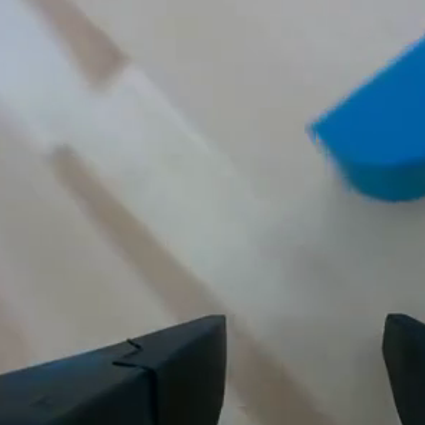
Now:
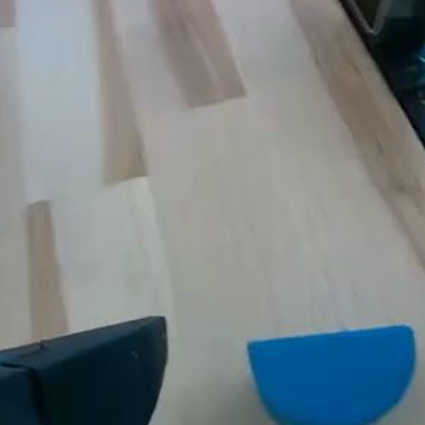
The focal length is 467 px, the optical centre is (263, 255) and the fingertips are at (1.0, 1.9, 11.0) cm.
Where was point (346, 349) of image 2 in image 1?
[413, 70]
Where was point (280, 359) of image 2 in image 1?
[349, 119]
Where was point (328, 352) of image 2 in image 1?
[394, 85]
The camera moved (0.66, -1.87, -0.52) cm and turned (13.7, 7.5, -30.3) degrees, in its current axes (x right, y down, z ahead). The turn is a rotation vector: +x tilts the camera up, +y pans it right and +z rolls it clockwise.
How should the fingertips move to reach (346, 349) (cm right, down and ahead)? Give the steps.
In image 1: (413, 70)
Lens distortion: small
Without the rotation = (413, 70) rotated by (-13.7, -7.5, 30.3) degrees = (384, 266)
Disparity in y = 266 − 349 = -83 px
Pixels from centre = 266 − 255 = 11 px
Depth = (focal length × move down − pixels from centre × move ahead) ÷ disparity = (467 × (-1.87) − 11 × (-0.52)) ÷ (-83) = (-873.29 − (-5.72)) ÷ (-83) = -867.57 ÷ (-83) = 10.5 cm
Right of the camera = (x − centre x) × depth ÷ focal length = (346 − 263) × 10.5 ÷ 467 = 1.9 cm
Down from the camera = (y − centre y) × depth ÷ focal length = (349 − 255) × 10.5 ÷ 467 = 2.1 cm
Offset = (right, down, depth) − fingertips = (1.9, 2.1, 10.5) − (1.0, 1.9, 11.0) = (0.9, 0.2, -0.5) cm
Is that point where the fingertips would close? yes
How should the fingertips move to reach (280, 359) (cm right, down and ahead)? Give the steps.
In image 1: (349, 119)
Lens distortion: small
Without the rotation = (349, 119) rotated by (-13.7, -7.5, 30.3) degrees = (313, 274)
Disparity in y = 274 − 359 = -85 px
Pixels from centre = 274 − 255 = 19 px
Depth = (focal length × move down − pixels from centre × move ahead) ÷ disparity = (467 × (-1.87) − 19 × (-0.52)) ÷ (-85) = (-873.29 − (-9.88)) ÷ (-85) = -863.41 ÷ (-85) = 10.2 cm
Right of the camera = (x − centre x) × depth ÷ focal length = (280 − 263) × 10.2 ÷ 467 = 0.4 cm
Down from the camera = (y − centre y) × depth ÷ focal length = (359 − 255) × 10.2 ÷ 467 = 2.3 cm
Offset = (right, down, depth) − fingertips = (0.4, 2.3, 10.2) − (1.0, 1.9, 11.0) = (-0.6, 0.4, -0.8) cm
Is that point where the fingertips would close? yes
